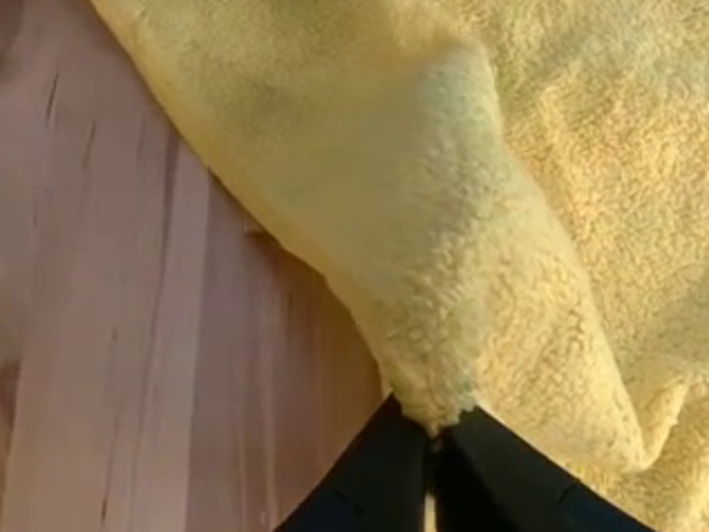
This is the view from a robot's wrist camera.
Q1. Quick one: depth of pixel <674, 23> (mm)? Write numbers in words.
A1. two hundred eighteen millimetres

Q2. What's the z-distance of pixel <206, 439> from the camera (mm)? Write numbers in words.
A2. one hundred eighty-four millimetres

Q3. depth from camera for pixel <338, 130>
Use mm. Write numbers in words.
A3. one hundred eighty-seven millimetres

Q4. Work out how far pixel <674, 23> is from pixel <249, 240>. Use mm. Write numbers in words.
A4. one hundred forty-one millimetres

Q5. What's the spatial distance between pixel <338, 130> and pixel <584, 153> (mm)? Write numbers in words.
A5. sixty-nine millimetres

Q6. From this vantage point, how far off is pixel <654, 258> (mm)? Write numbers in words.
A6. one hundred ninety-four millimetres

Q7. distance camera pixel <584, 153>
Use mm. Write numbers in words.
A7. two hundred one millimetres

